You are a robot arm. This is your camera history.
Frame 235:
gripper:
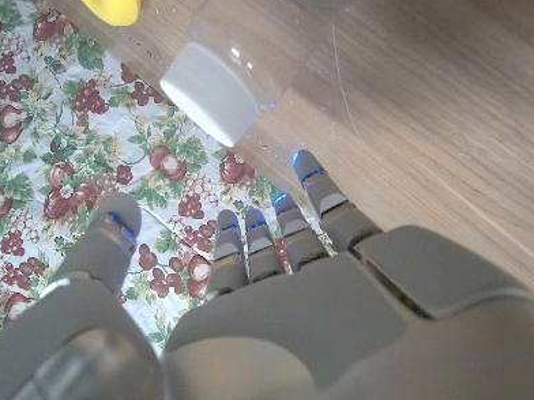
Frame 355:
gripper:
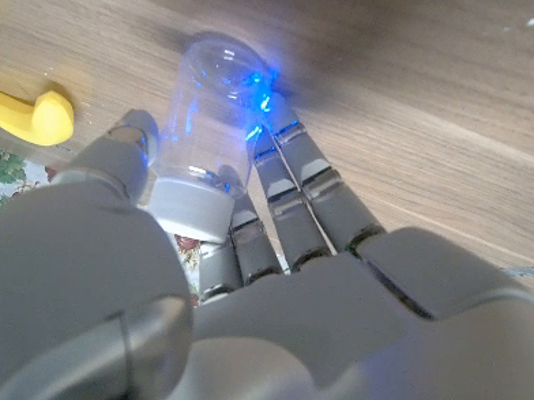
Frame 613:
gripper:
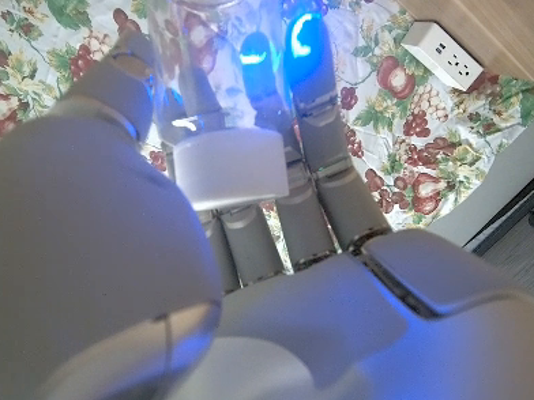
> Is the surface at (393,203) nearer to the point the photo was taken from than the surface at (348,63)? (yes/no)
no
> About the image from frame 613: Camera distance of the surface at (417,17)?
571 mm
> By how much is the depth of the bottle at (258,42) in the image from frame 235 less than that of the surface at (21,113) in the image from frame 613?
487 mm
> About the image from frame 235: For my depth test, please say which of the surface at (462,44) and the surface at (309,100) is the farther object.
the surface at (309,100)
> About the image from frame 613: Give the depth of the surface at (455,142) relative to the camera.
671 mm
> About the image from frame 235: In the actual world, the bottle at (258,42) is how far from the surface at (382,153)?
150 mm
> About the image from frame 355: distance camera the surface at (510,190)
174 mm
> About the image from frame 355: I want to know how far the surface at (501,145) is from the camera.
144 mm
